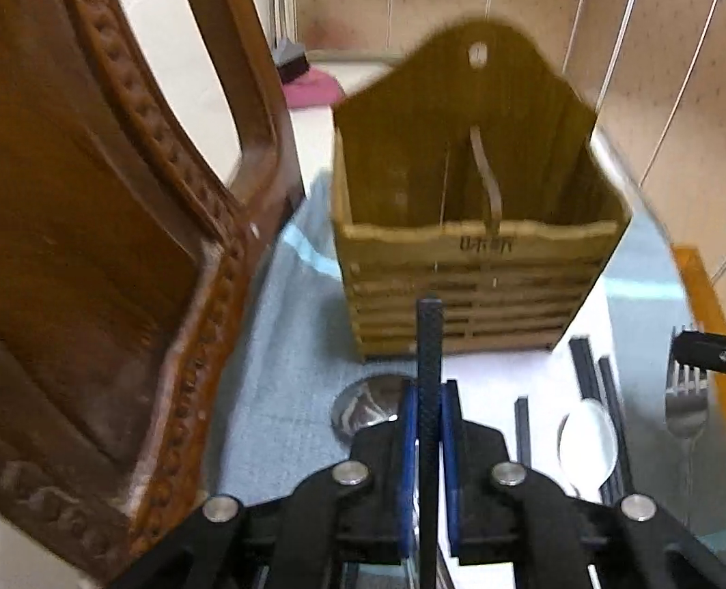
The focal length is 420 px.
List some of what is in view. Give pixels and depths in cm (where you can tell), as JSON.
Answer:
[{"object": "metal spoon", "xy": [368, 405], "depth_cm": 26.5}, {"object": "carved wooden chair", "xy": [50, 233]}, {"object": "wooden utensil holder", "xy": [473, 260], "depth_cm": 20.1}, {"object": "metal fork", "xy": [686, 405]}, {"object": "black chopstick", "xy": [429, 369], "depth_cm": 10.7}]

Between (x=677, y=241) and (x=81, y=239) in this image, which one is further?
(x=677, y=241)

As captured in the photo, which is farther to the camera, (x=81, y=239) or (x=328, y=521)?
(x=81, y=239)

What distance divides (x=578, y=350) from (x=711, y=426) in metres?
0.126

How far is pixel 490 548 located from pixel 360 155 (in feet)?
0.668

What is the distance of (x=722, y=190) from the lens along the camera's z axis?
631mm

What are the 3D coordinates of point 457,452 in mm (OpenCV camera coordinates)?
(21, 37, 91)

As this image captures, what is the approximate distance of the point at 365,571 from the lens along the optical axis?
199 millimetres

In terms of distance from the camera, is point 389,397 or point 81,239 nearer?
point 81,239

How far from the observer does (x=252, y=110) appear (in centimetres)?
26.4

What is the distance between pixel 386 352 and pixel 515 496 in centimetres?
20.8

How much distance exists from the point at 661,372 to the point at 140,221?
337mm

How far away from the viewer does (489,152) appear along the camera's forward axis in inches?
8.62

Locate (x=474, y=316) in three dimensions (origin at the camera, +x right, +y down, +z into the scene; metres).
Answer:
(0.066, 0.013, 0.244)

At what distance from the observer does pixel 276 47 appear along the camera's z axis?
48.04 inches

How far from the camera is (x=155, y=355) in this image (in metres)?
0.159

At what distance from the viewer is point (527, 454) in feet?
0.766

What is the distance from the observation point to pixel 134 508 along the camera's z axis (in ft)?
0.414
